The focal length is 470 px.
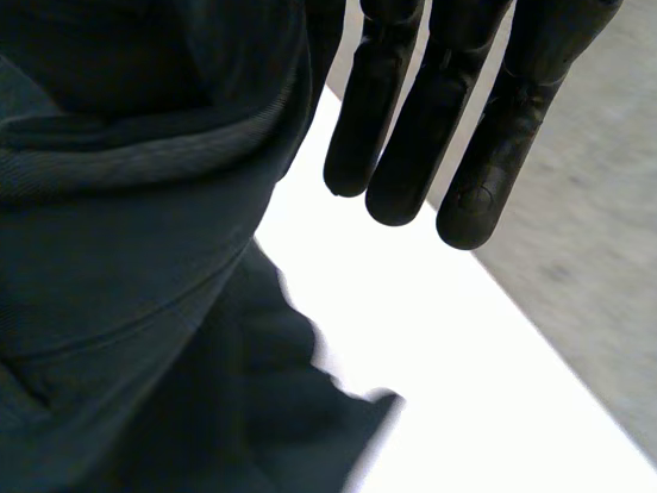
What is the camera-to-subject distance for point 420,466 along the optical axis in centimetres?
35.4

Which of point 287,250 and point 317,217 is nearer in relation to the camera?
point 287,250

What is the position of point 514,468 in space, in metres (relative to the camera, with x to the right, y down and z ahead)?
(0.165, 0.196, 0.419)

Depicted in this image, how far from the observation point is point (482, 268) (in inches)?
26.52

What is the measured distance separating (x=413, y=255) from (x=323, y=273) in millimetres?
170

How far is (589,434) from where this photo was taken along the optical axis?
1.782 ft

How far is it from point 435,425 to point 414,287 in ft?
0.537

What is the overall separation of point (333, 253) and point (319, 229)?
0.031 m

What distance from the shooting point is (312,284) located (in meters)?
0.418

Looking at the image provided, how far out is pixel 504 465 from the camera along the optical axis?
0.413 m

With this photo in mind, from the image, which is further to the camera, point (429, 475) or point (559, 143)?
point (559, 143)

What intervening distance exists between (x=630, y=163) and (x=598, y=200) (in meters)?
0.055

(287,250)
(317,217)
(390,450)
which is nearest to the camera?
(390,450)

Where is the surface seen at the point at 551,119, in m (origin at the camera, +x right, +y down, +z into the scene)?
(0.286, -0.163, 0.599)

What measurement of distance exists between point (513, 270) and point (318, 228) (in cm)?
32.6

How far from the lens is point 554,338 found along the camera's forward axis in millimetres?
638

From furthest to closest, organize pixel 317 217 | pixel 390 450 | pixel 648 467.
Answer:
pixel 648 467, pixel 317 217, pixel 390 450

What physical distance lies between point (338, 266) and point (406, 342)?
9.6 cm

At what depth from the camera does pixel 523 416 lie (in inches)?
18.94

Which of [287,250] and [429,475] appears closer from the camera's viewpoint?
[429,475]

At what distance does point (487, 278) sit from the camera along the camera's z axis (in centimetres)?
66.2

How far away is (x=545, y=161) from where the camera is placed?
0.612 metres

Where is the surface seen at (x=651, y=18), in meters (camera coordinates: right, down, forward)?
(0.364, -0.257, 0.523)
